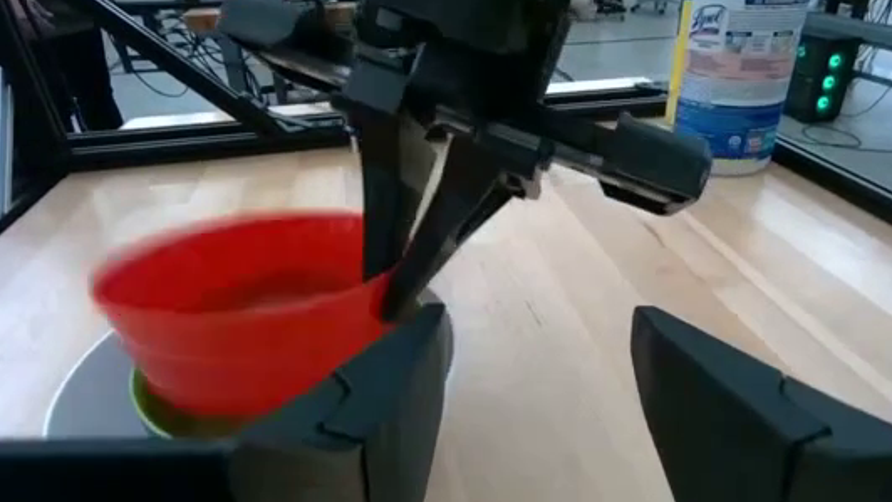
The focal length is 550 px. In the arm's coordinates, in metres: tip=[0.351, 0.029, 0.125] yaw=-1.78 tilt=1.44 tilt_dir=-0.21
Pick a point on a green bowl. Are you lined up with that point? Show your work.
Green bowl: at (151, 413)
Going straight down, the gripper lands: below the picture
Gap right in the picture ≈ -0.137 m
Gap up in the picture ≈ 0.054 m
Picture right, in the arm's axes = (cos(yaw), sin(yaw)) = (cos(-1.78), sin(-1.78)) = (-0.208, -0.978)
Picture up, in the arm's axes = (-sin(yaw), cos(yaw)) = (0.978, -0.208)
Move = gap right × picture right + gap up × picture up = -0.137 × (-0.208, -0.978) + 0.054 × (0.978, -0.208) = (0.081, 0.123) m
New position = tip + move = (0.351, 0.029) + (0.081, 0.123) = (0.432, 0.152) m
Length of the move = √(0.081² + 0.123²) = 0.147 m
Lined up (within 0.02 m)? 0.147 ≥ 0.02, so no
